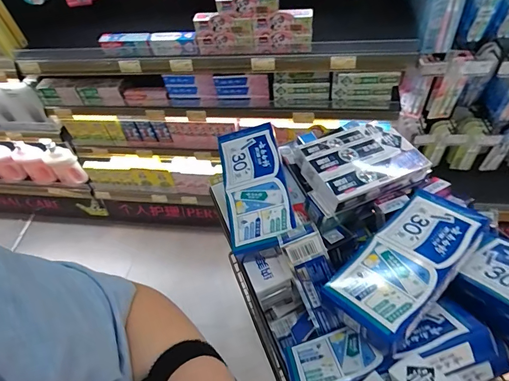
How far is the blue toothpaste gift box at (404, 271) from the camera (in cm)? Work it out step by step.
Opposite edges: (452, 202), (352, 328)
Physical span ≈ 21.4 cm
Span in the image = sqrt((452 - 352)^2 + (328 - 202)^2) = 161 px
Focal length ≈ 360 px
Distance from the camera = focal length * physical span / span in the image = 360 * 21.4 / 161 = 47.9 cm
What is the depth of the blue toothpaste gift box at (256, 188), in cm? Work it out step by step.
Opposite edges: (239, 129), (267, 247)
Physical span ≈ 20.3 cm
Span in the image = sqrt((267 - 239)^2 + (247 - 129)^2) = 121 px
Distance from the camera = focal length * physical span / span in the image = 360 * 20.3 / 121 = 60.4 cm
